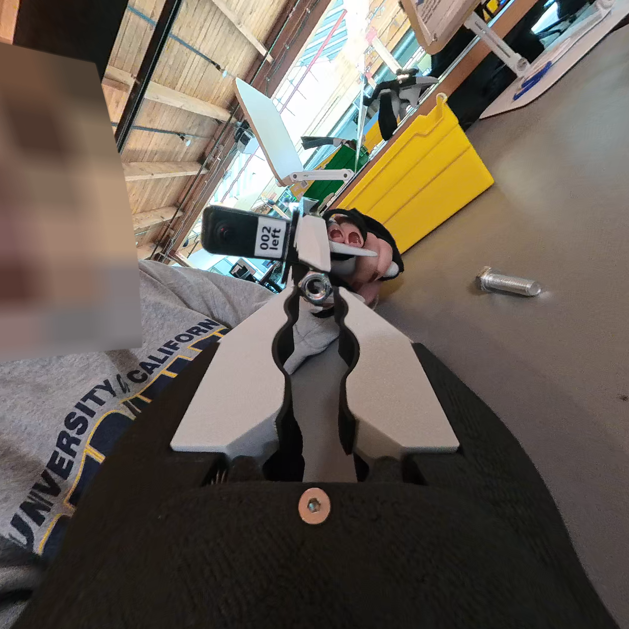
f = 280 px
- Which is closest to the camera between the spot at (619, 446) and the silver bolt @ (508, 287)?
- Pretty sure it's the spot at (619, 446).
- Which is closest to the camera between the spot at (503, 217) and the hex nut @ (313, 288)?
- Pretty sure it's the hex nut @ (313, 288).
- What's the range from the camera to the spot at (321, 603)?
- 40 mm.
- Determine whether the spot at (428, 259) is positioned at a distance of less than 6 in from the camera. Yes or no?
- no
